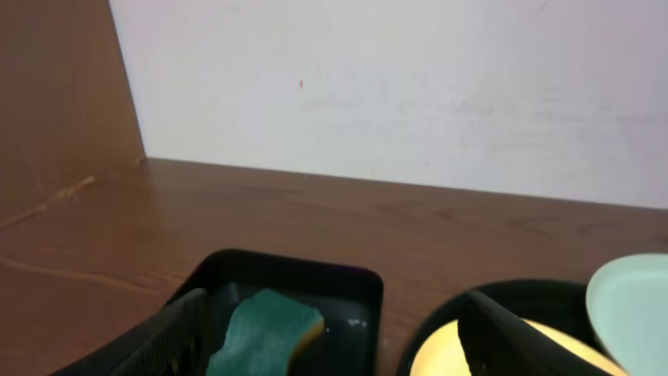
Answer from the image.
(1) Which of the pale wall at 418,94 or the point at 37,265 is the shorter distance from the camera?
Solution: point at 37,265
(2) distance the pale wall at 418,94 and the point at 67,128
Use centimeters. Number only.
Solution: 57.4
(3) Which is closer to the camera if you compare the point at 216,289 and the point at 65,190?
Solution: point at 216,289
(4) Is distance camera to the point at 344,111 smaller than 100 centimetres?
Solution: yes
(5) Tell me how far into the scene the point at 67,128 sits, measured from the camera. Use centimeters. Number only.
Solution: 54.8
